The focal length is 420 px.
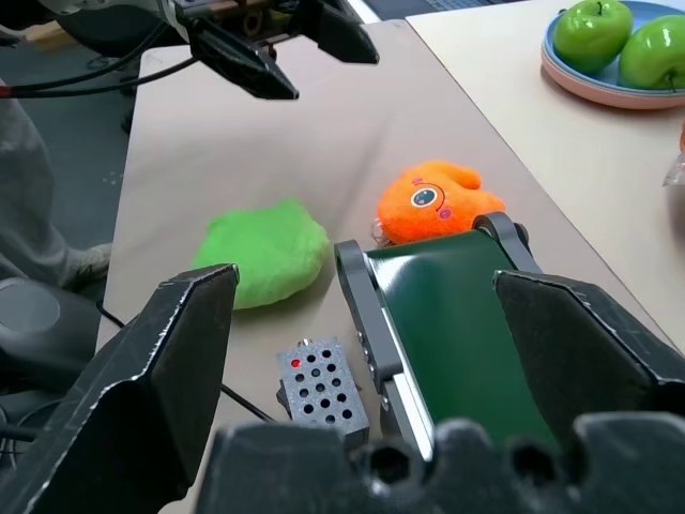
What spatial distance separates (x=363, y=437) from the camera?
0.241m

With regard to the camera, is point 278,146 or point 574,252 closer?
point 574,252

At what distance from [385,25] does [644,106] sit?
34.6cm

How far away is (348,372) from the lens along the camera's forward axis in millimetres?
252

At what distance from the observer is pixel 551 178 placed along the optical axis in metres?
0.399

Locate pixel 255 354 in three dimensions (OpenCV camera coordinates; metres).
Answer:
(-0.057, 0.069, 0.294)

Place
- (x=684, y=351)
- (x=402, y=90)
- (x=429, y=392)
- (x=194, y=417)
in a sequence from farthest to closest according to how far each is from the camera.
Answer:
(x=402, y=90), (x=684, y=351), (x=429, y=392), (x=194, y=417)

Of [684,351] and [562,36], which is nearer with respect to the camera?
[684,351]

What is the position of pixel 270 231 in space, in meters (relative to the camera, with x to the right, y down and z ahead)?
(-0.048, -0.018, 0.305)

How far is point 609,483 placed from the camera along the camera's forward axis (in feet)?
0.148

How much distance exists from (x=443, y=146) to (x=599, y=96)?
18.4cm

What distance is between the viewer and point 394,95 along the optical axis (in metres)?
0.489

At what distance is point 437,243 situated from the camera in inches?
10.69

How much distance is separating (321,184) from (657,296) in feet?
0.943

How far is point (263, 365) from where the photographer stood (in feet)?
0.949

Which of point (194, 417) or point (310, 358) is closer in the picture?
point (194, 417)

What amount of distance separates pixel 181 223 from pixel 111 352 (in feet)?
1.105

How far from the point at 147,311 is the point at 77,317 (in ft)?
1.354

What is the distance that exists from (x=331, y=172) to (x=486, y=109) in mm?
202

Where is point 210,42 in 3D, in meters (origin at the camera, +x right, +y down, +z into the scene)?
(-0.081, -0.136, 0.266)

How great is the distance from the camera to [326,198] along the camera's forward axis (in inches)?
15.21

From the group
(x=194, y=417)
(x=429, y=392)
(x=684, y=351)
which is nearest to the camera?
(x=194, y=417)

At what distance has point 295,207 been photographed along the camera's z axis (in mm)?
327
